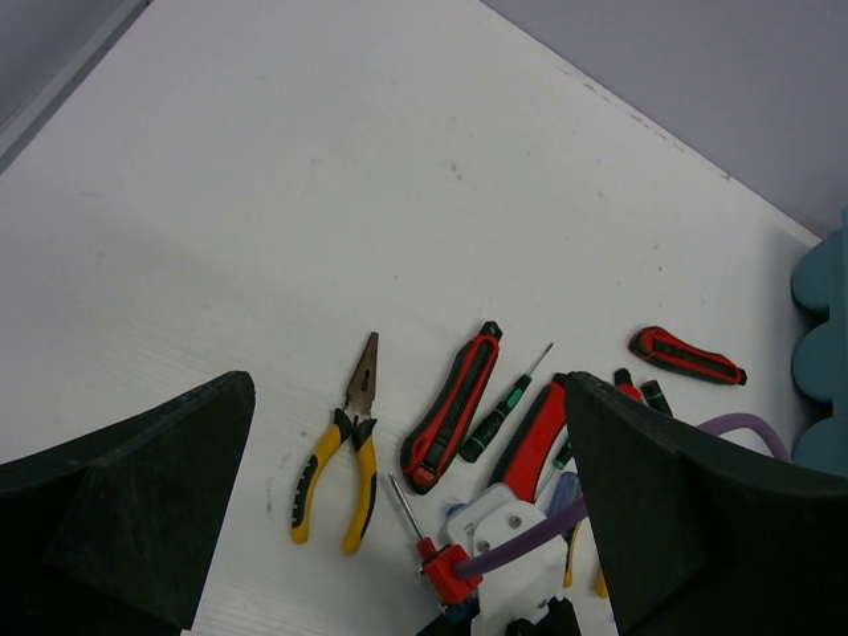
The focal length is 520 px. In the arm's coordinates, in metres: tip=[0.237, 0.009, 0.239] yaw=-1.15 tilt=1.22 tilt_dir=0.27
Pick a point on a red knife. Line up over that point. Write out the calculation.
Red knife: at (453, 408)
Spot straight below the gripper: (288, 446)
Offset right in the image: about 0.124 m
Offset up in the image: about 0.031 m
Image right, in the arm's axes = (cos(yaw), sin(yaw)) = (cos(-1.15), sin(-1.15)) = (0.408, -0.913)
Image up, in the arm's axes = (-sin(yaw), cos(yaw)) = (0.913, 0.408)
Move = offset right * image right + offset up * image up = 0.124 * (0.408, -0.913) + 0.031 * (0.913, 0.408) = (0.079, -0.101) m
Goal = tip + move = (0.237, 0.009) + (0.079, -0.101) = (0.316, -0.092) m
Length of the move = sqrt(0.079^2 + (-0.101)^2) = 0.128 m
Already lined up (within 0.02 m)? 0.128 >= 0.02, so no
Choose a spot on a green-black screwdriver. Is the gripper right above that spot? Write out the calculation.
Green-black screwdriver: at (504, 408)
Spot straight below the gripper: (288, 446)
Offset right in the image: about 0.177 m
Offset up in the image: about 0.035 m
Image right, in the arm's axes = (cos(yaw), sin(yaw)) = (cos(-1.15), sin(-1.15)) = (0.408, -0.913)
Image up, in the arm's axes = (-sin(yaw), cos(yaw)) = (0.913, 0.408)
Move = offset right * image right + offset up * image up = 0.177 * (0.408, -0.913) + 0.035 * (0.913, 0.408) = (0.104, -0.147) m
Goal = tip + move = (0.237, 0.009) + (0.104, -0.147) = (0.341, -0.138) m
Length of the move = sqrt(0.104^2 + (-0.147)^2) = 0.180 m
Lined up (within 0.02 m)? 0.180 >= 0.02, so no
